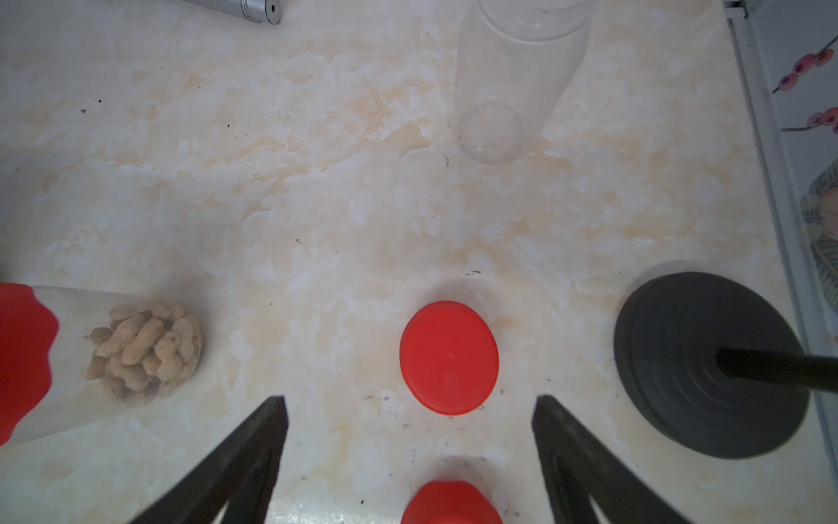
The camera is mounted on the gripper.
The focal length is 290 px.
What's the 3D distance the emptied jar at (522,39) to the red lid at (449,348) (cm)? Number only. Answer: 16.9
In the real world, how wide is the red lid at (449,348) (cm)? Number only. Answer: 6.5
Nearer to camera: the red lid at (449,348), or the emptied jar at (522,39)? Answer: emptied jar
